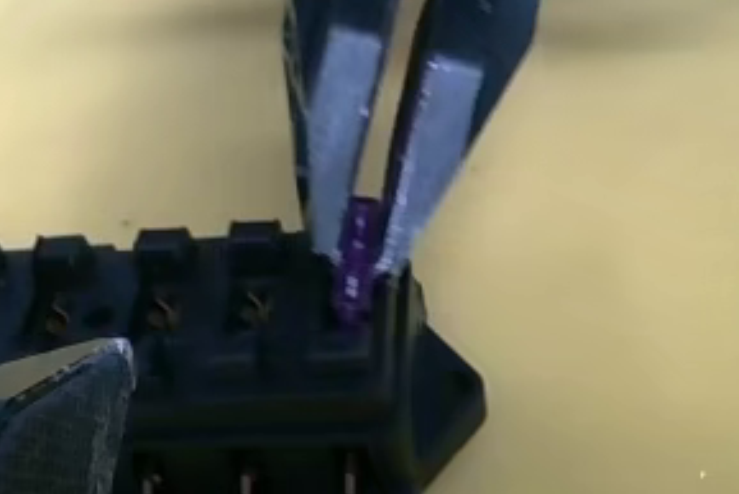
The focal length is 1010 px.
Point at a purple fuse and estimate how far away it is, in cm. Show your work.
Position in the image: (364, 223)
Opposite edges: (348, 326), (365, 197)
Apparent span = √((365 − 348)² + (326 − 197)²) = 130 px
True span ≈ 1.9 cm
Depth = focal length × true span ÷ apparent span = 1010 × 1.9 ÷ 130 = 14.8 cm
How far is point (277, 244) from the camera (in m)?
0.148
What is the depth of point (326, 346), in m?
0.139
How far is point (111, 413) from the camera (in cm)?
9.9
